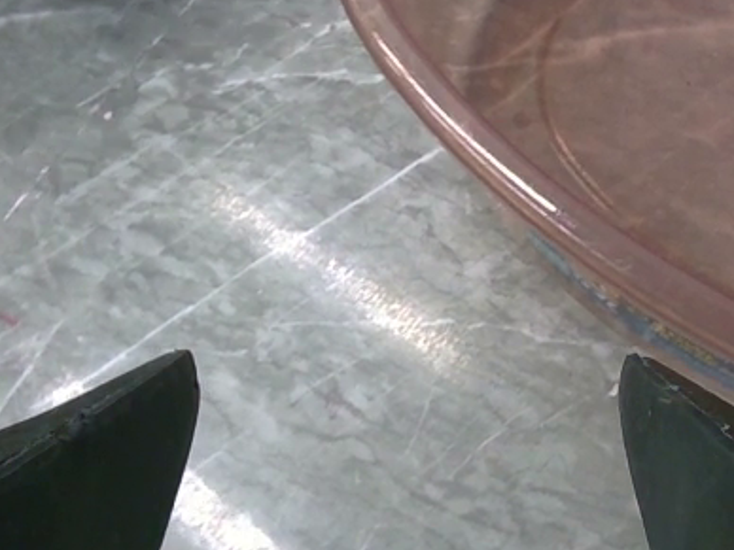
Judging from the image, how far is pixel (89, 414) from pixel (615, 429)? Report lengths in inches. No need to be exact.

11 inches

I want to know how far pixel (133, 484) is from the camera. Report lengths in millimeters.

123 millimeters

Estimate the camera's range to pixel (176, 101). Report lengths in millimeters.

448 millimeters

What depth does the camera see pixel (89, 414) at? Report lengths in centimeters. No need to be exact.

11 centimeters

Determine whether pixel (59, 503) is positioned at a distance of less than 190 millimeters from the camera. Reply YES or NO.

YES

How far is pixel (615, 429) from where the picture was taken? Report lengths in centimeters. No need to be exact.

33 centimeters

